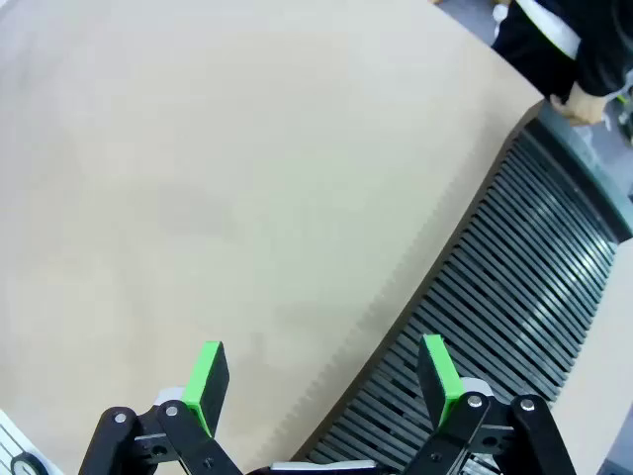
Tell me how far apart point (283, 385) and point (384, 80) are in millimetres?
271

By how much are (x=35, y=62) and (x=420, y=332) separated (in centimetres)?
44.6

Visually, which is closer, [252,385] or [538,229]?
[252,385]

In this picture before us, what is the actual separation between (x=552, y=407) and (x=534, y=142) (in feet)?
0.83

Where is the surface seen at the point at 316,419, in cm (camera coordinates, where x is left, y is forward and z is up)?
(0.1, 24.6, -13.0)

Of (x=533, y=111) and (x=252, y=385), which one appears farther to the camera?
(x=533, y=111)

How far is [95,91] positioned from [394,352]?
0.33 meters

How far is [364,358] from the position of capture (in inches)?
10.17

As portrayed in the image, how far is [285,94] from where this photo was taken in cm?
28.1

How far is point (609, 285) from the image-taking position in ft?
0.99

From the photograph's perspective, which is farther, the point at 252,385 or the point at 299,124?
the point at 299,124

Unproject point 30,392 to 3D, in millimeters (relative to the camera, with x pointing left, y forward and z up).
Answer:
(244, 212, -124)

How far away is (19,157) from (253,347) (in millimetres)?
274

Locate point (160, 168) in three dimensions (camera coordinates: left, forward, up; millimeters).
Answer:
(123, 257, 60)

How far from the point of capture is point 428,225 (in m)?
0.28

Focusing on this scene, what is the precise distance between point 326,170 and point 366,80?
9.8 centimetres

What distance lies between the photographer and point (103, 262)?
0.24m

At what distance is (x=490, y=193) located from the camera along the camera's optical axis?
27.2 centimetres

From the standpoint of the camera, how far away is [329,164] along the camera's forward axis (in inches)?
10.91

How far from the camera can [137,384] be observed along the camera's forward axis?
0.758 feet

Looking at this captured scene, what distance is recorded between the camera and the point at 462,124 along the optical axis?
0.30m
